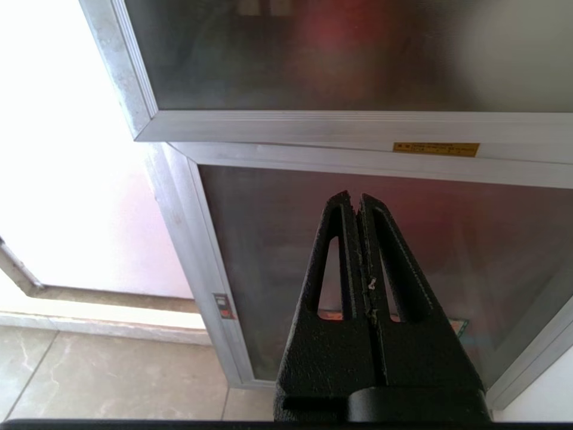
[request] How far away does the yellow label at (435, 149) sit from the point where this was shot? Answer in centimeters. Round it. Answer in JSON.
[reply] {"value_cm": 39}
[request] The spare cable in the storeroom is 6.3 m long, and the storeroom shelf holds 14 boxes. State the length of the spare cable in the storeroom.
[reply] The spare cable is 6.3 m long.
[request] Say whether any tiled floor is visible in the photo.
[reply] Yes, at the lower left.
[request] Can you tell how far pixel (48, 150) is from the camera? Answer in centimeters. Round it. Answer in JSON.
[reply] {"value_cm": 80}
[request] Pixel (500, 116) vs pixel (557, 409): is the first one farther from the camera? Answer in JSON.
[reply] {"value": false}
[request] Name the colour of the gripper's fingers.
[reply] The gripper's fingers are black.
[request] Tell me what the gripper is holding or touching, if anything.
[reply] The gripper isn't holding anything.
